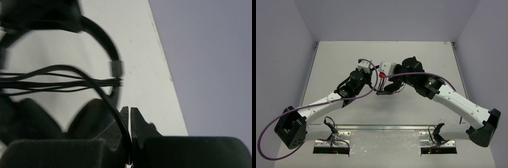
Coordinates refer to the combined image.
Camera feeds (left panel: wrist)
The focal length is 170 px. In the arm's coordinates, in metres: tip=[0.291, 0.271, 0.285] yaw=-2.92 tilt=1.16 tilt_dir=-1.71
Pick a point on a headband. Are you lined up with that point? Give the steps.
Headband: pixel (104, 37)
Spot straight below the gripper: (44, 111)
Offset right in the picture ≈ 0.016 m
Offset up in the picture ≈ 0.096 m
Picture right, in the arm's axes = (cos(yaw), sin(yaw)) = (cos(-2.92), sin(-2.92)) = (-0.976, -0.220)
Picture up, in the arm's axes = (-sin(yaw), cos(yaw)) = (0.220, -0.976)
Move = offset right * picture right + offset up * picture up = 0.016 * (-0.976, -0.220) + 0.096 * (0.220, -0.976) = (0.006, -0.097) m
Target = tip + move = (0.291, 0.271) + (0.006, -0.097) = (0.297, 0.174) m
Length of the move = sqrt(0.006^2 + (-0.097)^2) = 0.097 m
Lined up (within 0.02 m)? 0.097 >= 0.02, so no
